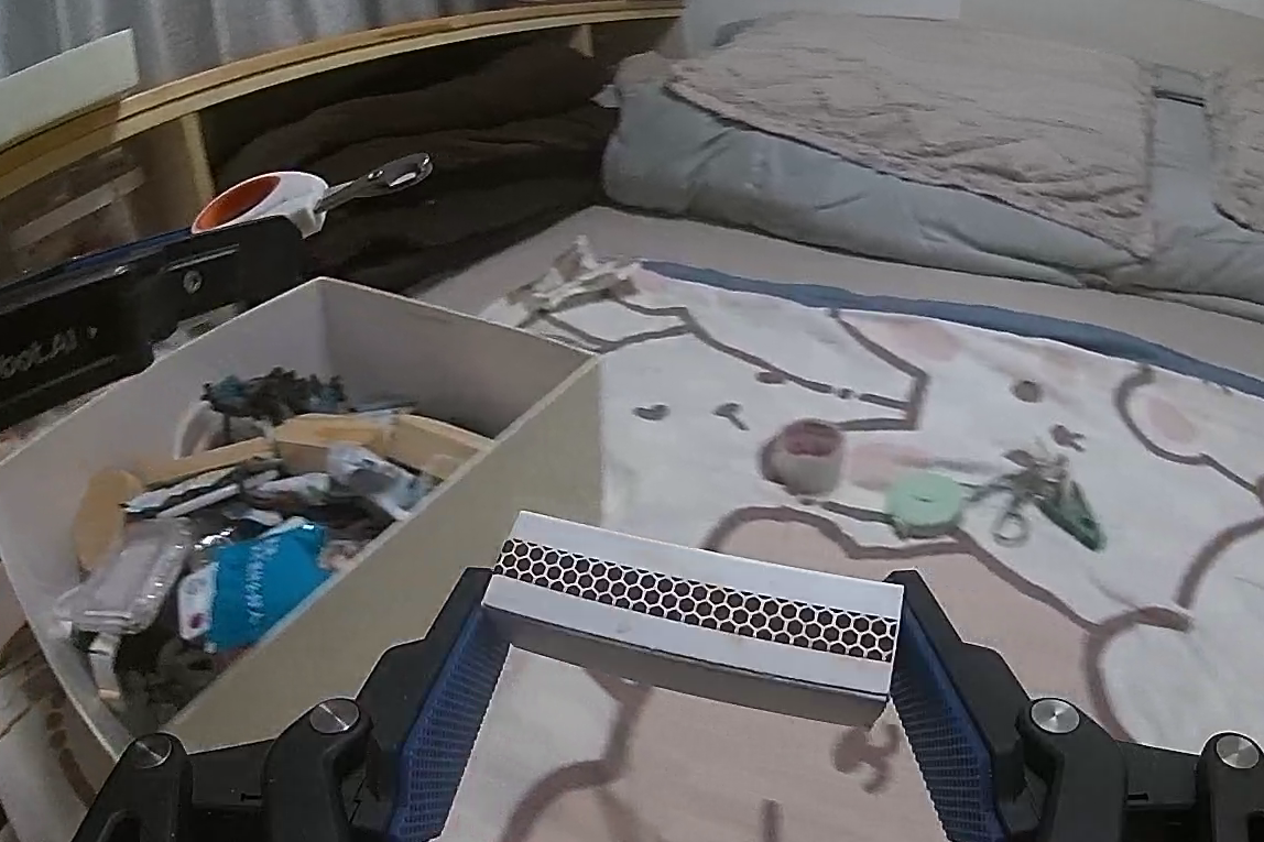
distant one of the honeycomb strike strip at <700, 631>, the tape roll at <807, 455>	the tape roll
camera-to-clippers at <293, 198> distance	6.1 in
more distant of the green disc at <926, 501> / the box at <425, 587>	the green disc
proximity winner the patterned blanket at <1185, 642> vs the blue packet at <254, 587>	the blue packet
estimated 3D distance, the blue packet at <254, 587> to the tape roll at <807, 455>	12.7 in
